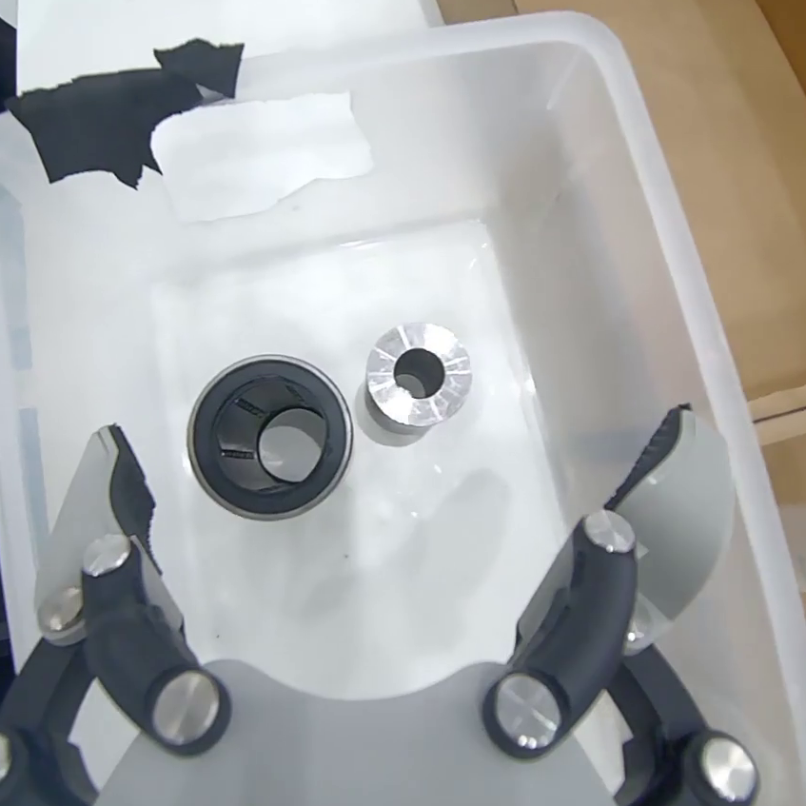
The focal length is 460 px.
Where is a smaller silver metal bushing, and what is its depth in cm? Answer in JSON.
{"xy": [417, 379], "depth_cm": 17.4}
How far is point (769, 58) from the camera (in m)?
0.244
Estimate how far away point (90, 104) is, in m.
0.125
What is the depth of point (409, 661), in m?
0.198
